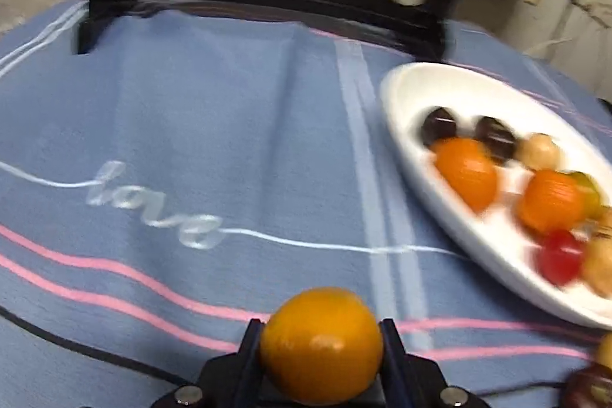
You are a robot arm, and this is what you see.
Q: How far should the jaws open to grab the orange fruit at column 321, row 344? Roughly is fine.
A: 4 centimeters
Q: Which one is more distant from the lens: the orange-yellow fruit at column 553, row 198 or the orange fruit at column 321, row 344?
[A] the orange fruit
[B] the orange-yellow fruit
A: [B]
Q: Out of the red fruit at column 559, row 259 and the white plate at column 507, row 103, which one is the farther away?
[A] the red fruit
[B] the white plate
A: [B]
